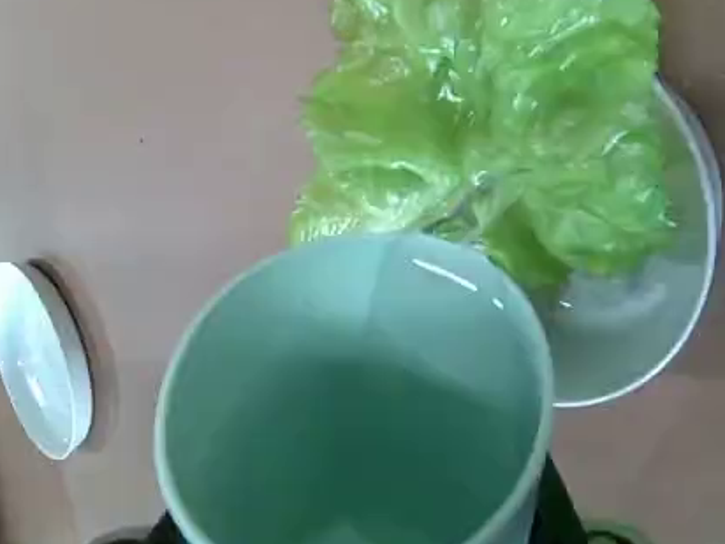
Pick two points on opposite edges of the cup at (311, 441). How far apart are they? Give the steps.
Physical span: about 6.7 cm
Edge pixels: (155, 441), (548, 441)
Apparent span = 548 - 155 = 393 px
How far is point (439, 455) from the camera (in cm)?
16.4
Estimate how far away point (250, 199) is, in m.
0.374
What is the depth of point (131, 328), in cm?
50.5
